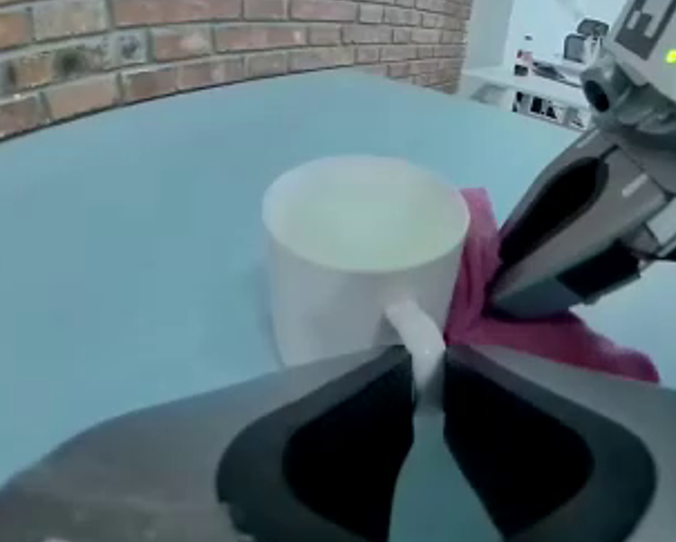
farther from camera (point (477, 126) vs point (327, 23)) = point (327, 23)
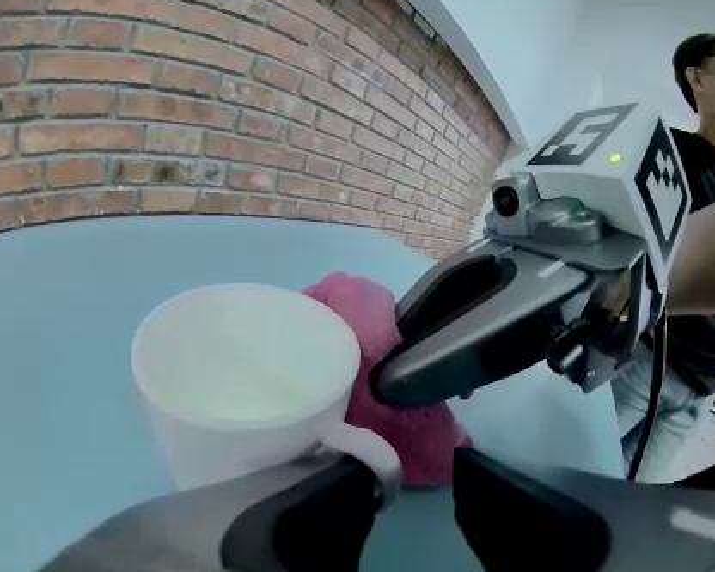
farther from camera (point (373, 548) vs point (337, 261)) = point (337, 261)
